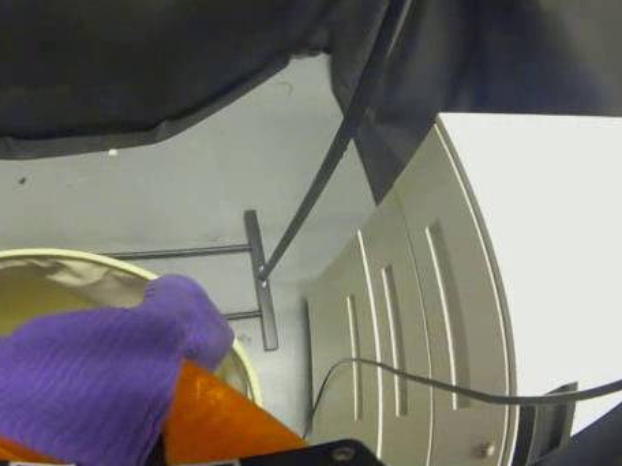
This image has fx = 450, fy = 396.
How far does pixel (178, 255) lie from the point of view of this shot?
81.9 centimeters
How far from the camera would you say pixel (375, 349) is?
53.2 centimeters
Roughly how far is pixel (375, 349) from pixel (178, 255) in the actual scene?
46.2 centimeters
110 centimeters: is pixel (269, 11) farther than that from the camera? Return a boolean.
false
